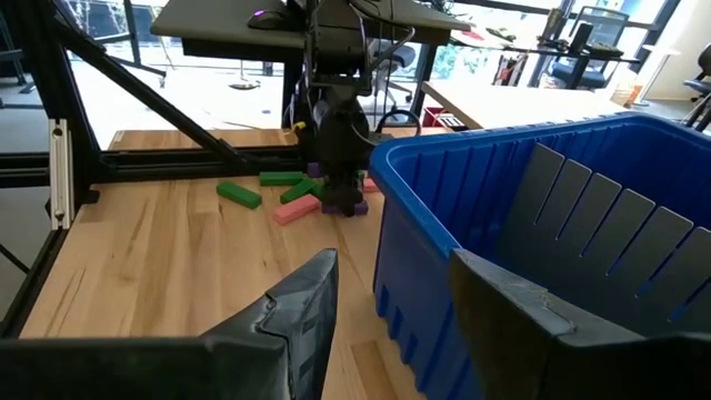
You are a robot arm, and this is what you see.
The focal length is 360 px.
Check which of the point at column 180, row 167 and the point at column 690, row 183 is farther from the camera.
point at column 180, row 167
Check which of the point at column 198, row 308 and the point at column 488, row 95 is farther from the camera.
point at column 488, row 95
Check which of the point at column 622, row 69 and the point at column 304, row 127 is farther from the camera.
point at column 622, row 69
Checking: how far is the point at column 464, row 100 from my camera right now? (in metres)
1.082
